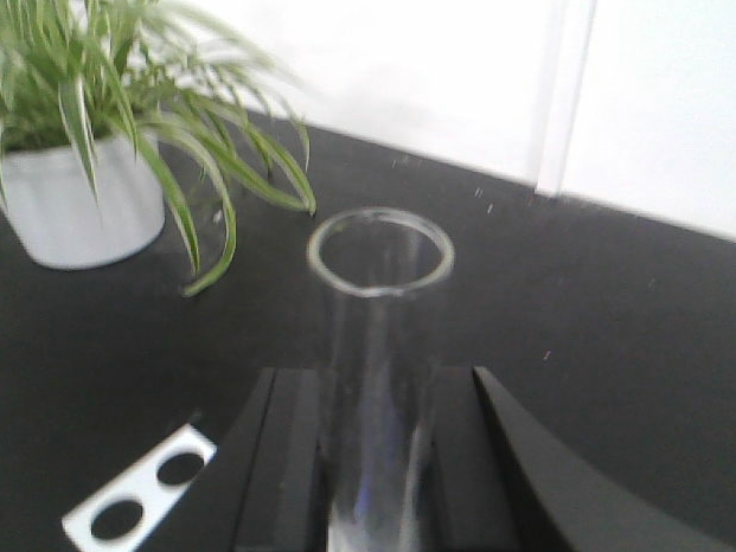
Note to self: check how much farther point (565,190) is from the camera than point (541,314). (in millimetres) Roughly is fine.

Something like 178 mm.

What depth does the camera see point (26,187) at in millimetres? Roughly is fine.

524 mm from the camera.

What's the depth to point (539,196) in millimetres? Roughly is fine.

I'd say 708 mm.

